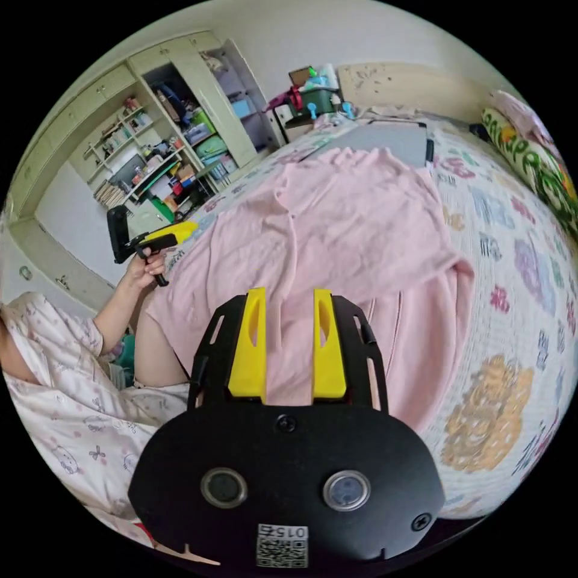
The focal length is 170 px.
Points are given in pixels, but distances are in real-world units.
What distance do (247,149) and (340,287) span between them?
4.116 meters

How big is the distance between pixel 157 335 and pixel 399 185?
107.1cm

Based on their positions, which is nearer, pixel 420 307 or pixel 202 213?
pixel 420 307

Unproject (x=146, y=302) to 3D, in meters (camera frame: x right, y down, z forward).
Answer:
(-0.688, 0.021, 0.643)

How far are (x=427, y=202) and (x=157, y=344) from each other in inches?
43.25

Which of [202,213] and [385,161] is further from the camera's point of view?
[202,213]

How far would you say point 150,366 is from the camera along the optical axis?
0.525 metres

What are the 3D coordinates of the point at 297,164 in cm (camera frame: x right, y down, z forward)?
(3.9, -72.9, 76.7)

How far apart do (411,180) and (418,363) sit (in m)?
0.608

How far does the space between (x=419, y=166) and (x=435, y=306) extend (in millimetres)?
676

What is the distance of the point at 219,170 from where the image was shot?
108.56 inches

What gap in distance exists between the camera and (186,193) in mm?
2875

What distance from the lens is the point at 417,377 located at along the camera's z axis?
0.745 ft

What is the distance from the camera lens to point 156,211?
2.409m

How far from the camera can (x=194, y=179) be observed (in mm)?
2489

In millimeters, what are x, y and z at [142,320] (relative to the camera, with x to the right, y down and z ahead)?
(-664, 99, 597)

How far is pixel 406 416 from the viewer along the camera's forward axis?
20.5cm

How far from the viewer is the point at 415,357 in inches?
9.49

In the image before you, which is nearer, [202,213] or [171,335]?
[171,335]

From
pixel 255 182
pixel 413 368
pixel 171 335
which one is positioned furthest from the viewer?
pixel 255 182

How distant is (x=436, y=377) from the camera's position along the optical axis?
0.695 ft

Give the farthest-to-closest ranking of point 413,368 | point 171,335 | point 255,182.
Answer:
point 255,182 → point 171,335 → point 413,368

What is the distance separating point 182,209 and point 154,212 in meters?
0.713
